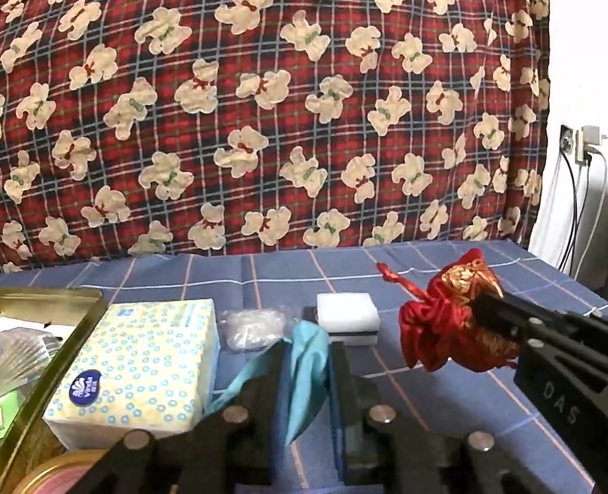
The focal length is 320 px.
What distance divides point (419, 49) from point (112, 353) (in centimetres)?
57.0

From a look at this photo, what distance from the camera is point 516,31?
444 mm

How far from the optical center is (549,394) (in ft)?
0.252

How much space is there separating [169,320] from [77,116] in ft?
1.110

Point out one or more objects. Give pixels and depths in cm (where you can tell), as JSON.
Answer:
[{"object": "gold tin", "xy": [19, 301]}, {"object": "clear plastic bag", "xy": [253, 330]}, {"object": "white sponge block", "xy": [348, 319], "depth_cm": 27.2}, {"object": "dotted tissue pack", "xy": [140, 374], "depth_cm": 15.3}, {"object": "pink lid", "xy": [56, 490]}, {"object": "teal cloth", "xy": [306, 385], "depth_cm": 9.7}]

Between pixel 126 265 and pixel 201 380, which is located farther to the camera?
pixel 126 265

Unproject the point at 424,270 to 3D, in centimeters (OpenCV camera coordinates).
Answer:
(17.5, 3.3, 44.4)

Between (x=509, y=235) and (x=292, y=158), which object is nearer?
(x=292, y=158)

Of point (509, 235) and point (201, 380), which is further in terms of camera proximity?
point (509, 235)

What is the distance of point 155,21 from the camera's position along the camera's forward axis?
0.315 meters

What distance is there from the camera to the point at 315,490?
0.140m

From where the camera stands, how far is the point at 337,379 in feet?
0.289

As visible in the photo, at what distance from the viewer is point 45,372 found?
142mm

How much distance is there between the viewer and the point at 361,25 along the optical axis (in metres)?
0.399

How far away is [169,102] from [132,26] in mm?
131

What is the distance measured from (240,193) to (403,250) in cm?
27.3

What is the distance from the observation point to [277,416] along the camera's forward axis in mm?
72

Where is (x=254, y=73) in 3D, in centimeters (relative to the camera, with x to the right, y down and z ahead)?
(-6.8, -23.8, 39.0)
